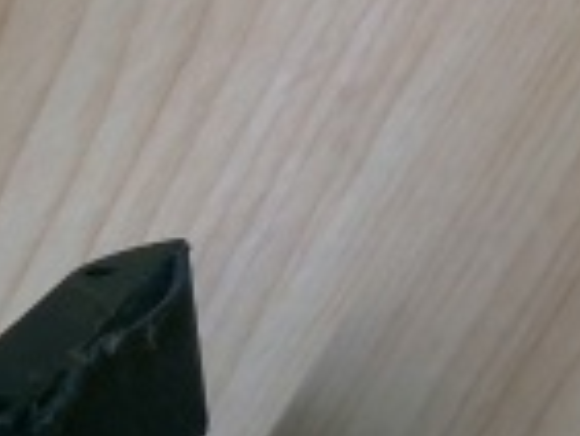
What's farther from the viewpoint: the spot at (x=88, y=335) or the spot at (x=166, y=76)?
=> The spot at (x=166, y=76).
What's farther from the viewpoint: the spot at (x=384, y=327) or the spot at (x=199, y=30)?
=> The spot at (x=199, y=30).
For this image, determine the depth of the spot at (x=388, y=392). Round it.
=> About 11 cm.
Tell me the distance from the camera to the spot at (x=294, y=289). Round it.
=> About 12 cm.
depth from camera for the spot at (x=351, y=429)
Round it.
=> About 11 cm.
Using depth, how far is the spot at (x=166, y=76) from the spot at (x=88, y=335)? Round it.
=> About 7 cm.
